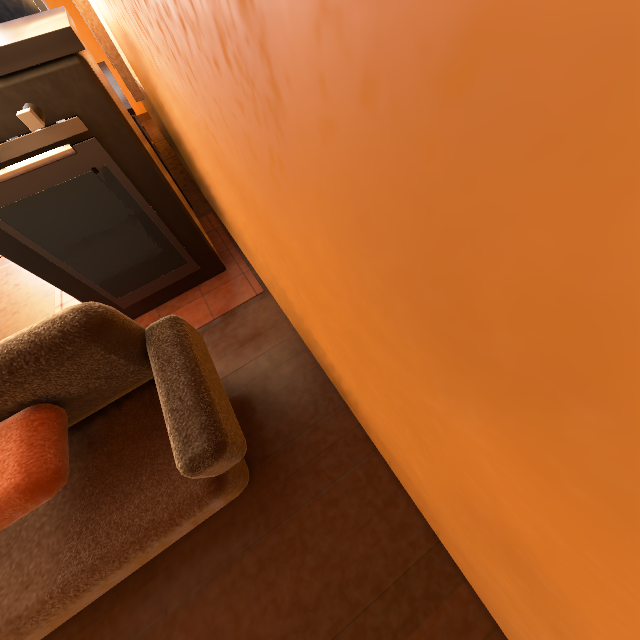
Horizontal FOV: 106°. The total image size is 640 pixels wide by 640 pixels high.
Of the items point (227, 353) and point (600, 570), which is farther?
point (227, 353)

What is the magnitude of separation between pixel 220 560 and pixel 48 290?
8.841 ft

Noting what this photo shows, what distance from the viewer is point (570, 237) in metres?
0.102

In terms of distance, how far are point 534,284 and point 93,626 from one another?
1.970 metres

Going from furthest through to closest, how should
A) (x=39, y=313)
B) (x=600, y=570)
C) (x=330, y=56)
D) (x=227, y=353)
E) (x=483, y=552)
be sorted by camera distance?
(x=39, y=313)
(x=227, y=353)
(x=483, y=552)
(x=600, y=570)
(x=330, y=56)

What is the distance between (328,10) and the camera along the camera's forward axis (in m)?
0.143

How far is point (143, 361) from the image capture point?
1.046 metres

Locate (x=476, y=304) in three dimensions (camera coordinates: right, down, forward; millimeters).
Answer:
(108, -11, 166)

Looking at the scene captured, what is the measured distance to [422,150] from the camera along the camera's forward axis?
13.9 cm

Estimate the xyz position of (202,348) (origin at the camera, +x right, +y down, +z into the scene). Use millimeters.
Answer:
(-547, 133, 1121)

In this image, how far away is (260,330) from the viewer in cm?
169.9

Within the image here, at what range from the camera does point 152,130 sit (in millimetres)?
3857

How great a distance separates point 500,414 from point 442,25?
0.255 metres

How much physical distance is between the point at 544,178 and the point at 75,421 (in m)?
1.621

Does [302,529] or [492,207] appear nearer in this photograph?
[492,207]

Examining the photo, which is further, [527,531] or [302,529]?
[302,529]

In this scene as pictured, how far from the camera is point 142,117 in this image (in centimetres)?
408.1

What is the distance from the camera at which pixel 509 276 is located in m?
0.135

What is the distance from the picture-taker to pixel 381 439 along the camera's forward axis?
0.932 meters

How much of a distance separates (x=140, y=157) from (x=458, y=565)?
2377 millimetres

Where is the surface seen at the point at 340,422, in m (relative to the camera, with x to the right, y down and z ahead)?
(0.113, 0.567, 1.331)

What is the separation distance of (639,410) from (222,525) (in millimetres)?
1552

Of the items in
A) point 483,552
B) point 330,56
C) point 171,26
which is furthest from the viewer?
point 483,552
